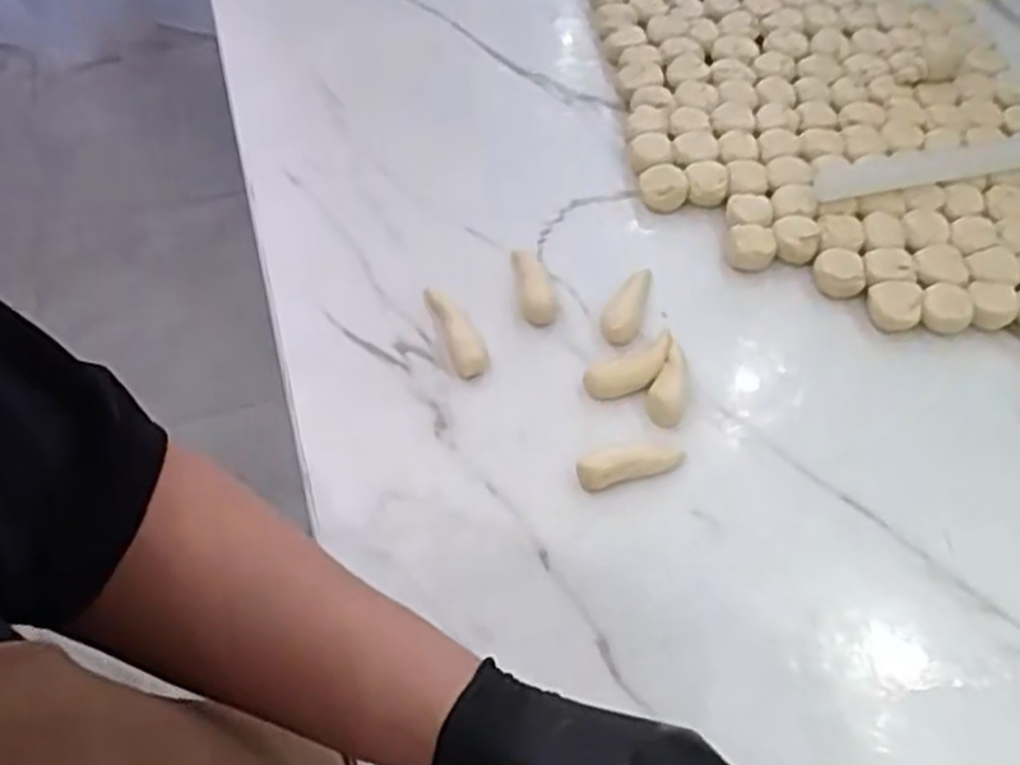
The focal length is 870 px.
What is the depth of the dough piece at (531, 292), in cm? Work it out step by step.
Opposite edges: (526, 249), (542, 326)
Actual span ≈ 6.4 cm
Apparent span = sqrt((542 - 526)^2 + (326 - 249)^2) = 79 px
Distance = focal length * actual span / apparent span = 870 * 6.4 / 79 = 70.5 cm
